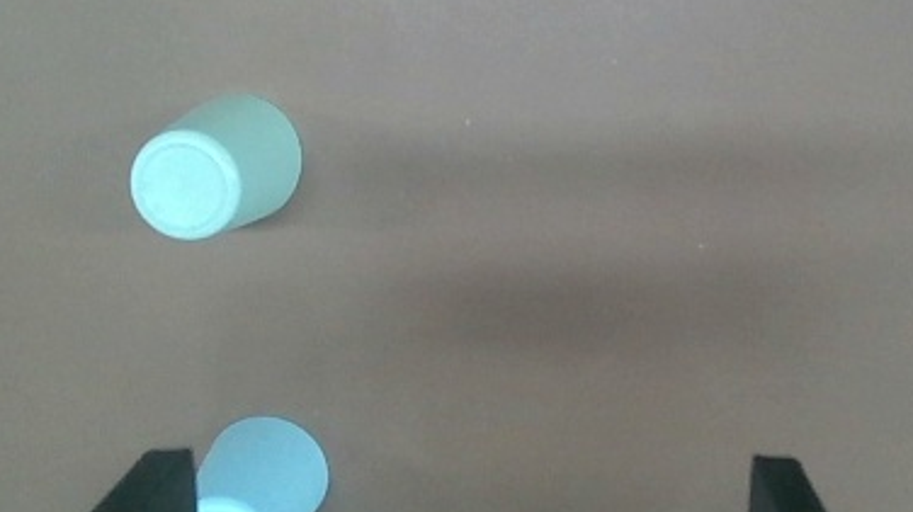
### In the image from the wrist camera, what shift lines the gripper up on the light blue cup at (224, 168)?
left 14.5 centimeters, then up 0.8 centimeters

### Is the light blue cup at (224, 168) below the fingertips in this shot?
no

